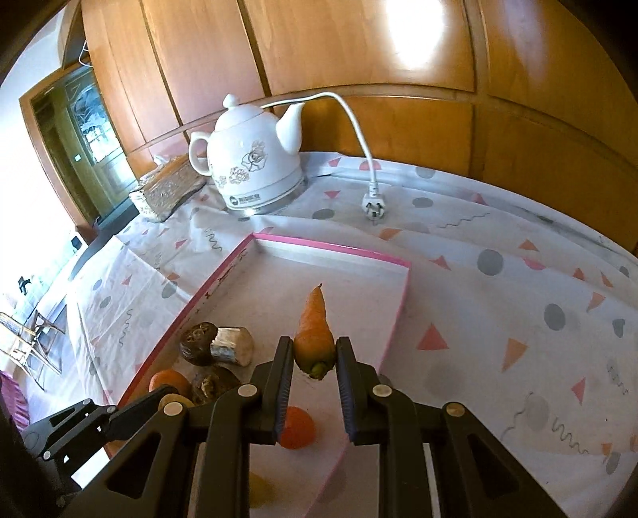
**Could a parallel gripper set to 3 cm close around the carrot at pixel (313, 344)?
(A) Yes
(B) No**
A

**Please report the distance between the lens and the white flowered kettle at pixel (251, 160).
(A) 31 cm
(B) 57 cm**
A

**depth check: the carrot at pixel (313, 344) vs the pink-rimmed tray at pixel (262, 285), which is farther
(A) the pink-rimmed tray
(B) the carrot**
A

